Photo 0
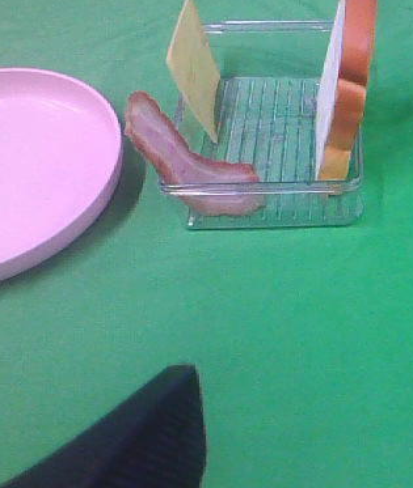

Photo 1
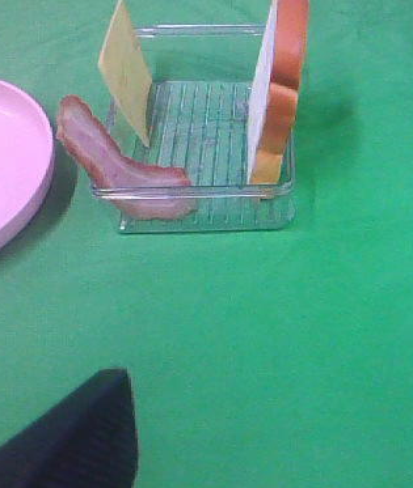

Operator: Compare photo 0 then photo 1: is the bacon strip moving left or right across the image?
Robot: left
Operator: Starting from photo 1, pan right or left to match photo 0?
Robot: left
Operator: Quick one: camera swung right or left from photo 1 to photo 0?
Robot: left
